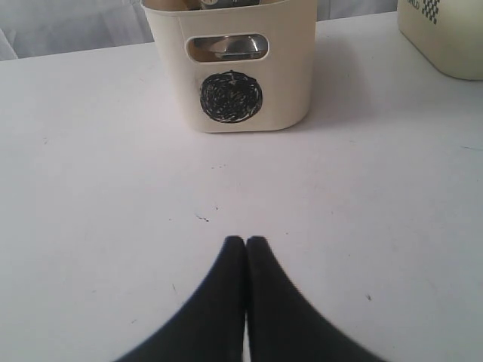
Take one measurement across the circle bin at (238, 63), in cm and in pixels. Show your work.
Physical size ≈ 15.5 cm
Opposite edges: (164, 66), (312, 66)
Size in pixels = 312 − 164 = 148 px
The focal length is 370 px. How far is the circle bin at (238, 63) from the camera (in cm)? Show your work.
Distance from the camera = focal length × physical size ÷ size in pixels = 370 × 15.5 ÷ 148 = 38.8 cm
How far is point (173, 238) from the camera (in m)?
0.317
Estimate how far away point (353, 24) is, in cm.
65.0
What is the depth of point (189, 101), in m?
0.405
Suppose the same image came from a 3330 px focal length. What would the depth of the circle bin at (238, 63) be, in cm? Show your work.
Distance from the camera = focal length × physical size ÷ size in pixels = 3330 × 15.5 ÷ 148 = 348.8 cm
